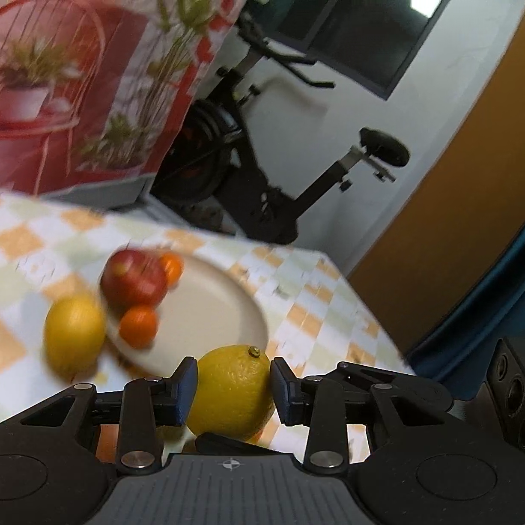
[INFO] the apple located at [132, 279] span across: 6 centimeters
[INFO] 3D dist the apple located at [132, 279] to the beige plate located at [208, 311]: 12 centimeters
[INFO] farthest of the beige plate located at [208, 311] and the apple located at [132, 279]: The beige plate
